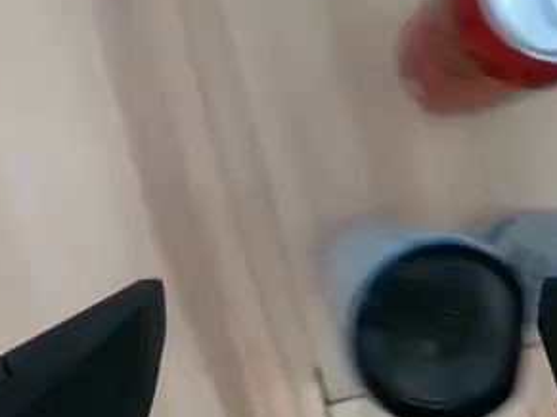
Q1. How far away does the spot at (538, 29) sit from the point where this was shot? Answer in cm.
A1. The depth of the spot at (538, 29) is 20.5 cm.

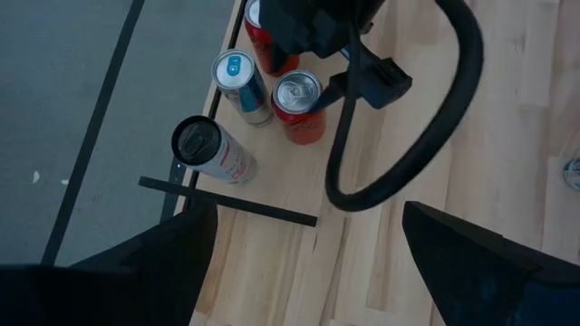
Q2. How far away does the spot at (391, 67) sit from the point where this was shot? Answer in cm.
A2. The depth of the spot at (391, 67) is 25.5 cm.

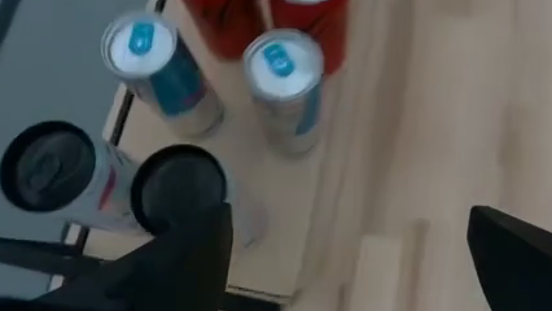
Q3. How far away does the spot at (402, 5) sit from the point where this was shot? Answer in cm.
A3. The depth of the spot at (402, 5) is 47.8 cm.

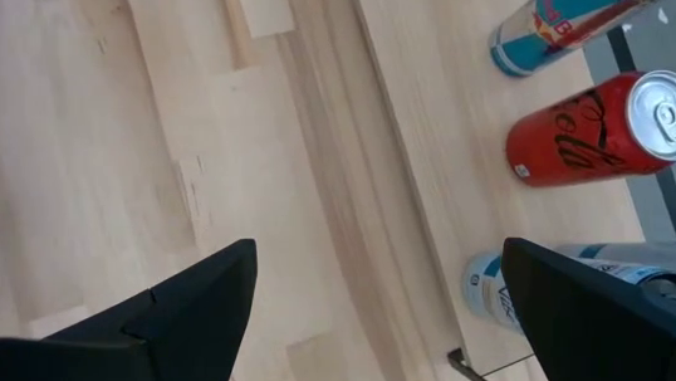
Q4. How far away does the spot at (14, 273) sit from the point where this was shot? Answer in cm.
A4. The depth of the spot at (14, 273) is 31.8 cm.

